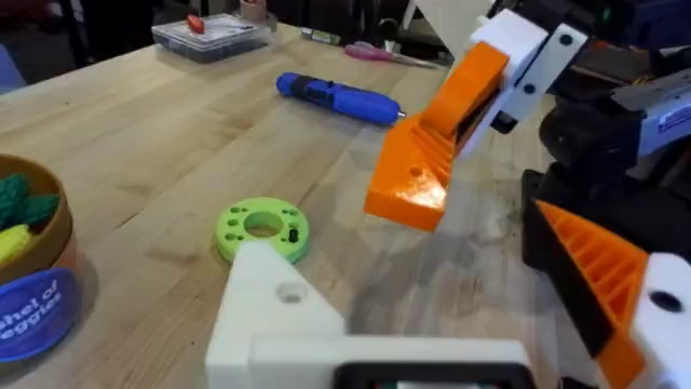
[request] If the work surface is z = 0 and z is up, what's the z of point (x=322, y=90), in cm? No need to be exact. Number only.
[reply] 3
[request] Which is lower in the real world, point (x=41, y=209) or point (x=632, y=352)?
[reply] point (x=41, y=209)
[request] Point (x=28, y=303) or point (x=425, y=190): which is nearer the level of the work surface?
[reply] point (x=28, y=303)
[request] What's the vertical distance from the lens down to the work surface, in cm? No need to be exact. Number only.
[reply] 28
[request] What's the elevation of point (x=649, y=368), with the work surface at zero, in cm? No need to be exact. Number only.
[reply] 22
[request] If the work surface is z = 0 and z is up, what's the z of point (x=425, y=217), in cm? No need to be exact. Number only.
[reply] 17
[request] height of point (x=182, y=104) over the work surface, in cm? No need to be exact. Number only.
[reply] 0
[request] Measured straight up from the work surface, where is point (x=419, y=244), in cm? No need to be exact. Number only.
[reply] 0
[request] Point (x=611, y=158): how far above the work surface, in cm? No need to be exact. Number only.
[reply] 12
